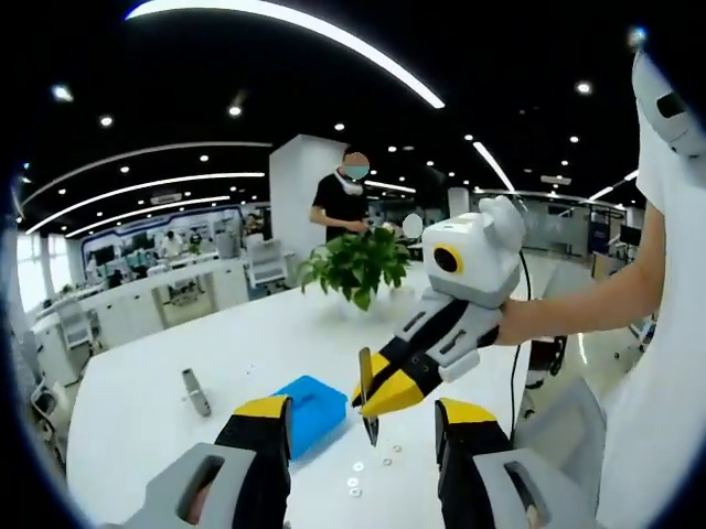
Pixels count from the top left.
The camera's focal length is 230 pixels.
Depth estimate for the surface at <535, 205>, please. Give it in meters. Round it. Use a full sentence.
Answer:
From the viewpoint of this photo, the surface at <535, 205> is 4.03 m away.
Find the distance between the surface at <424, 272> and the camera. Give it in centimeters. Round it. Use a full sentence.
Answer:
In camera coordinates, the surface at <424, 272> has a depth of 150 cm.
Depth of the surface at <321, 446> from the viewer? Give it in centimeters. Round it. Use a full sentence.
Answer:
The surface at <321, 446> has a depth from the camera of 33 cm.
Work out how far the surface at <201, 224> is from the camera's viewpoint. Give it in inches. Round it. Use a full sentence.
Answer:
The camera is separated from the surface at <201, 224> by 176 in.
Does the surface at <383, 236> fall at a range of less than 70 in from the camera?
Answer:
yes
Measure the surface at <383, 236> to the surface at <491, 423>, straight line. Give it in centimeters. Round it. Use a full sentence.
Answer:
A string stretched from the surface at <383, 236> to the surface at <491, 423> would measure 72 cm.
